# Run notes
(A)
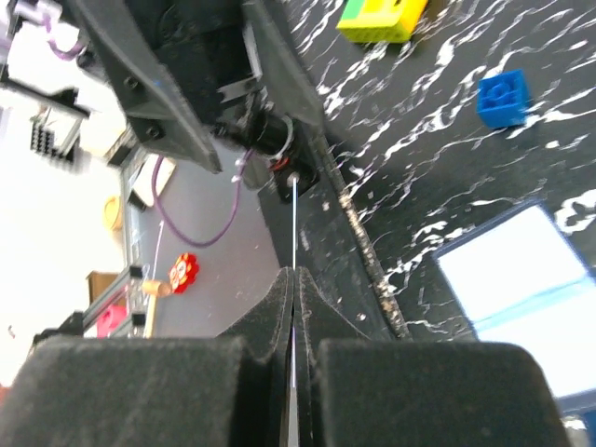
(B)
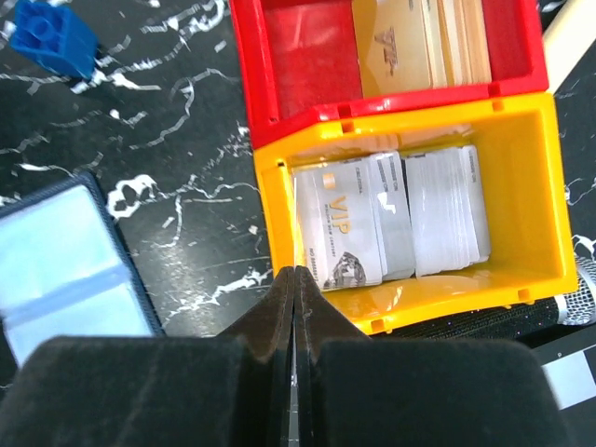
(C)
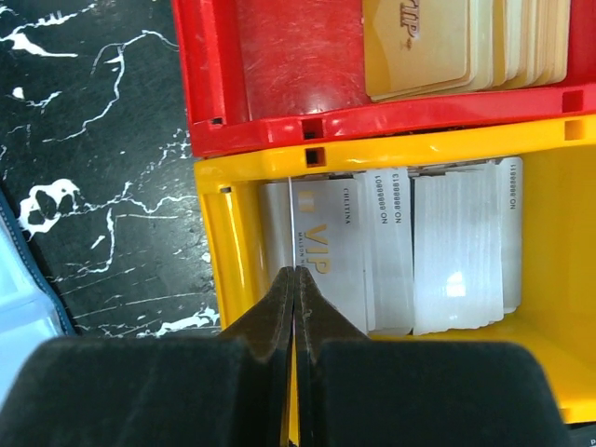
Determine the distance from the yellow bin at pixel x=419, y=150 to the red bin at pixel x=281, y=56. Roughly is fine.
Approx. 4 inches.

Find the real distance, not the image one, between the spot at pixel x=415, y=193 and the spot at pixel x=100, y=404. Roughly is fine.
Approx. 7 inches.

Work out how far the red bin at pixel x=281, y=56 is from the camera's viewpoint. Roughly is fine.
Approx. 8 inches.

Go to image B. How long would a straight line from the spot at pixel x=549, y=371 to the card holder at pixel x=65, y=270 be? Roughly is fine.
Approx. 14 inches.

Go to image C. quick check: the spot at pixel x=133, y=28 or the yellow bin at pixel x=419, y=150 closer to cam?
The yellow bin at pixel x=419, y=150.

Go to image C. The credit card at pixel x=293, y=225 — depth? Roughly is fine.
Approx. 7 inches.

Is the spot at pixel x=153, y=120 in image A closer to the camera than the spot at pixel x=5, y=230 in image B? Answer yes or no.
Yes.

